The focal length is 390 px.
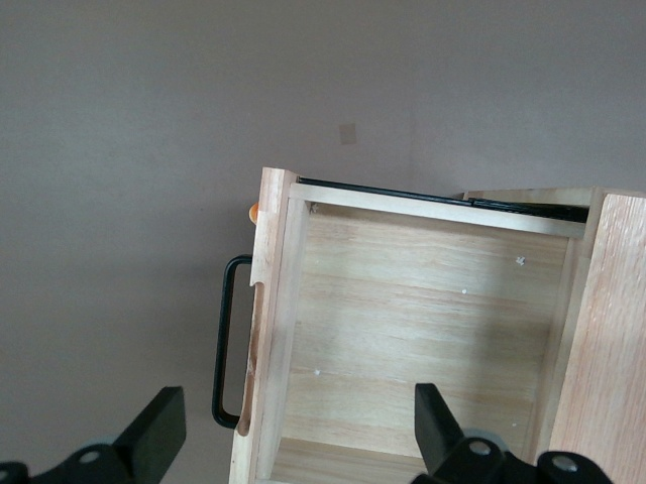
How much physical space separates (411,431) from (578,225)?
26.5 cm

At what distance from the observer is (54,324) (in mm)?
643

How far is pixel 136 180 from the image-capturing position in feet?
1.991

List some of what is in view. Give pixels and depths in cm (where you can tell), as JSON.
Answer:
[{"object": "roll", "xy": [253, 213]}, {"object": "handle", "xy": [221, 343], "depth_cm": 36.2}]

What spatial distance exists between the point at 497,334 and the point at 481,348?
21 mm

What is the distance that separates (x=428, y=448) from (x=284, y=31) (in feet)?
1.943

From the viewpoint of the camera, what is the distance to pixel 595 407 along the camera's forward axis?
284mm

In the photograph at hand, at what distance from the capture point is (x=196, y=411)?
65.4 centimetres

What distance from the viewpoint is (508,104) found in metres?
0.571

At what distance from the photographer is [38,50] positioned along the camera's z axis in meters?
0.587

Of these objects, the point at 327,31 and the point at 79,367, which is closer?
the point at 327,31

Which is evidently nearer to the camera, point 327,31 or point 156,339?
point 327,31

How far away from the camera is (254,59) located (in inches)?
22.69

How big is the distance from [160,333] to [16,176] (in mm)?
333

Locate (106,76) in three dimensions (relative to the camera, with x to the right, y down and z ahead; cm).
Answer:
(-33.2, -26.0, 58.8)

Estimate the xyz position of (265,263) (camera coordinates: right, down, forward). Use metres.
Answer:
(-0.046, 0.012, 0.300)

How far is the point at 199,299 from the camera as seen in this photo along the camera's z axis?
0.628 metres

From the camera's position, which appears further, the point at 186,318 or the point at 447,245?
the point at 186,318
